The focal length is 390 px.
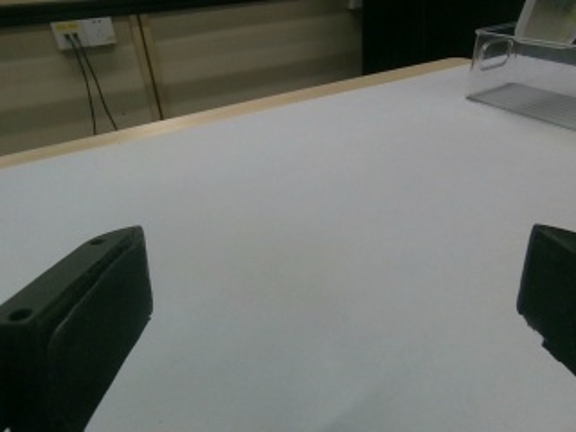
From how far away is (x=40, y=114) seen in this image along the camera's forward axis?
4.043 feet

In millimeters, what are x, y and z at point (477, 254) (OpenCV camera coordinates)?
(112, 23, 229)

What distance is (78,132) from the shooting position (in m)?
1.32

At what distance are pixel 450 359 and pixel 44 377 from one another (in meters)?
0.16

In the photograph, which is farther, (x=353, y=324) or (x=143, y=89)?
(x=143, y=89)

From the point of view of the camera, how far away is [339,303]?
203 mm

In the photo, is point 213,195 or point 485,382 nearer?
point 485,382

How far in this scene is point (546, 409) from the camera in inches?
5.97

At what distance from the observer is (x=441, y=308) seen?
196 millimetres

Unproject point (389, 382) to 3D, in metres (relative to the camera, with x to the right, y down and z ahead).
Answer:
(0.043, 0.071, 0.165)

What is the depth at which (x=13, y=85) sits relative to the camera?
116.5 centimetres

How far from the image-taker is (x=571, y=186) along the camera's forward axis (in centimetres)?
28.6

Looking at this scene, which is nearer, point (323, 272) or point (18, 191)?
point (323, 272)

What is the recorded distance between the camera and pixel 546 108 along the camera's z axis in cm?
37.9

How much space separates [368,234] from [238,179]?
120 millimetres

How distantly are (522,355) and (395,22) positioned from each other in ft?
4.39

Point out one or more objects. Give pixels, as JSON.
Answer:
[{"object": "case", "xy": [553, 20]}]

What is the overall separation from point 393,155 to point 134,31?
4.124ft
